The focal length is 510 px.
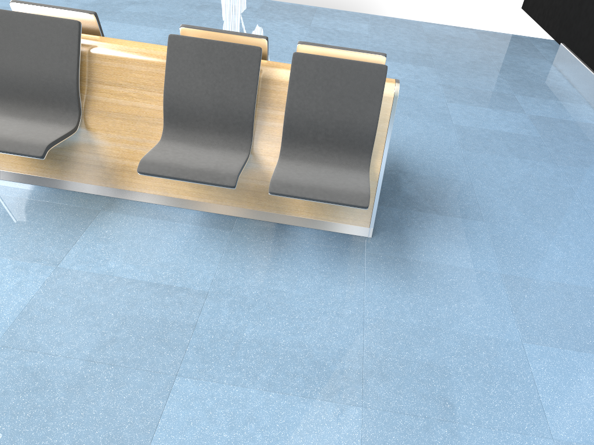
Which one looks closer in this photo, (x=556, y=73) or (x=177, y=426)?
(x=177, y=426)

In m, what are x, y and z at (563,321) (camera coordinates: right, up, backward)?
(1.31, -0.48, -2.52)

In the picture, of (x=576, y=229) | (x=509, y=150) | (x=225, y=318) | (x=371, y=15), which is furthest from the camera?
(x=371, y=15)

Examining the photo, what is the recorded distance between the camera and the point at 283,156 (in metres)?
2.77

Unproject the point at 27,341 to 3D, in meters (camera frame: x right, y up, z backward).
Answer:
(-1.09, -0.48, -2.08)

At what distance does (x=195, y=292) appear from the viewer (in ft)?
7.92

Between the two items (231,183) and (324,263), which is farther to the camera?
(324,263)

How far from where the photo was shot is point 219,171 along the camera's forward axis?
99.7 inches

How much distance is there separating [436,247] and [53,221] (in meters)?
2.09

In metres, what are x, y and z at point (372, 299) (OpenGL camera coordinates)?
(0.37, -0.37, -2.50)

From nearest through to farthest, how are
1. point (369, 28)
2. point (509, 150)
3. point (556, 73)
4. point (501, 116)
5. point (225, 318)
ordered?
point (225, 318)
point (509, 150)
point (501, 116)
point (556, 73)
point (369, 28)

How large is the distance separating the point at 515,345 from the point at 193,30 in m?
2.29

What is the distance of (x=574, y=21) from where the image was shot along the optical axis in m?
6.66

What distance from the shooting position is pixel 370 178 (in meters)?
2.83

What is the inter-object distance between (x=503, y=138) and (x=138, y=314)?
3.29 meters

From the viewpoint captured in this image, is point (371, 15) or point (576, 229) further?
point (371, 15)

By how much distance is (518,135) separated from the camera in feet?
14.2

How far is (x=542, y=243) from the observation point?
3056 millimetres

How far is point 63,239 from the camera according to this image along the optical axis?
2624 mm

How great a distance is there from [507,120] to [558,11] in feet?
12.4

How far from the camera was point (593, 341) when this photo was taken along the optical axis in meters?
2.43

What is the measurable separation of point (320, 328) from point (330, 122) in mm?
1077

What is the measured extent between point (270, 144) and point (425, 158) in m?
1.46
